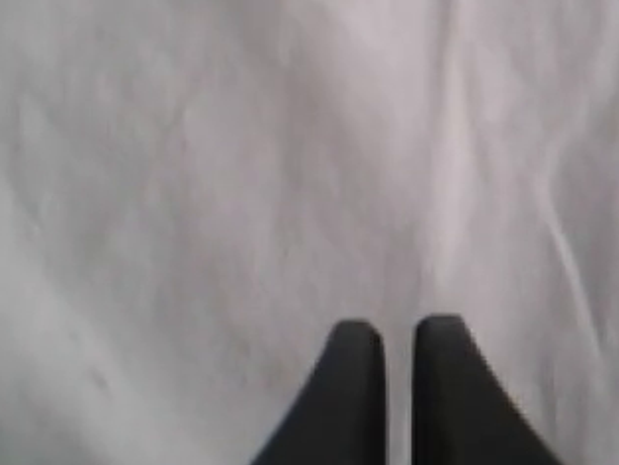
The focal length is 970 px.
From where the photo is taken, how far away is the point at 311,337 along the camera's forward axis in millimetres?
206

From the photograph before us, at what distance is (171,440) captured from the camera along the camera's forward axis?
8.50 inches

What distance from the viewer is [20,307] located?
0.219 m

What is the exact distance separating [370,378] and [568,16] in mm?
110

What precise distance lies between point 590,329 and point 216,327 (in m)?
0.077

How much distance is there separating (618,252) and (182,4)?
0.101 m

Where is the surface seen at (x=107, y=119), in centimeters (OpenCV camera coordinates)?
(-4.2, -2.4, 20.9)

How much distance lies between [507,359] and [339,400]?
107 millimetres

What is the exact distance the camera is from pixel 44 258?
21.6 cm

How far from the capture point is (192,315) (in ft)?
0.691

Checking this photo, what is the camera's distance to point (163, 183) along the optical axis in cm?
20.8

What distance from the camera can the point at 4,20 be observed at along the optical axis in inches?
8.29

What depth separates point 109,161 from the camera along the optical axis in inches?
8.26

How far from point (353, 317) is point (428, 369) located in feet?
0.339

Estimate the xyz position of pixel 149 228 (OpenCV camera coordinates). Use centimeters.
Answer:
(-3.3, -0.1, 21.0)

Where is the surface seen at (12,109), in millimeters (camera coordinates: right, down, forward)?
(-63, -26, 213)

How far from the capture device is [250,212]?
20.4cm

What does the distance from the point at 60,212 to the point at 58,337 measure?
0.027m
